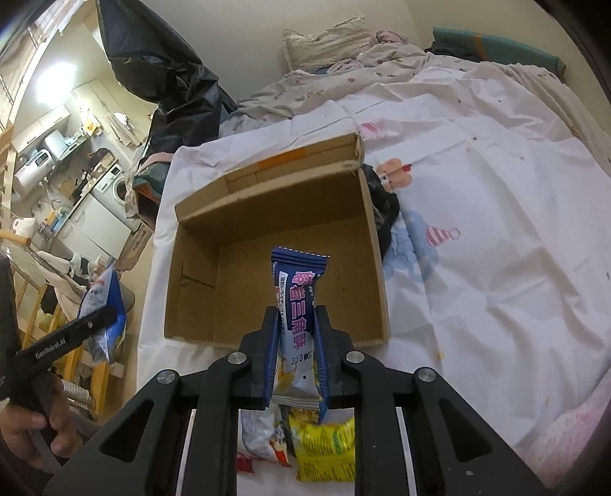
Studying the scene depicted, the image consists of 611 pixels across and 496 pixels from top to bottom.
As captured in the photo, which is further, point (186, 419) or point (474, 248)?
point (474, 248)

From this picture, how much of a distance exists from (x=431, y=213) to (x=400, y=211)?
53mm

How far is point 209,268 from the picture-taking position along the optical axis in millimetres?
379

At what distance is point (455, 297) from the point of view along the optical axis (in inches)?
8.97

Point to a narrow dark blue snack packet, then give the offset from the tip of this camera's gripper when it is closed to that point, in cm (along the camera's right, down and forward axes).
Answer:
(298, 290), offset (0.0, -1.9, -2.0)

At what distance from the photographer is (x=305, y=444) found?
0.535 ft

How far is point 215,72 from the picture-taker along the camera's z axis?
1167 millimetres

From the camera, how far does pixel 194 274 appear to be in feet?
1.135

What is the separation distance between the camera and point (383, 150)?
444 mm

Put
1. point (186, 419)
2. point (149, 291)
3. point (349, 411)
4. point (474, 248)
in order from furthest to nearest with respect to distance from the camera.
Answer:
point (149, 291) > point (474, 248) > point (349, 411) > point (186, 419)

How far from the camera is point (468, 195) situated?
275 mm

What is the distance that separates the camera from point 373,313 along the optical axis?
26.6 cm

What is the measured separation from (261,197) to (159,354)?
0.360m

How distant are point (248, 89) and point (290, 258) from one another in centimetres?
164.7

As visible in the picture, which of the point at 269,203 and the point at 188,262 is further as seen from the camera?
the point at 188,262

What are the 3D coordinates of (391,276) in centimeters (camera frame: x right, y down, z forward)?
(12.7, 2.9, 29.3)

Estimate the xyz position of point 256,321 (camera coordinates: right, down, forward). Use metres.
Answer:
(-0.057, 0.098, 0.329)

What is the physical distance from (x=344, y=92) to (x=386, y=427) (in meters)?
0.920

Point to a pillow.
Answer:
(328, 42)
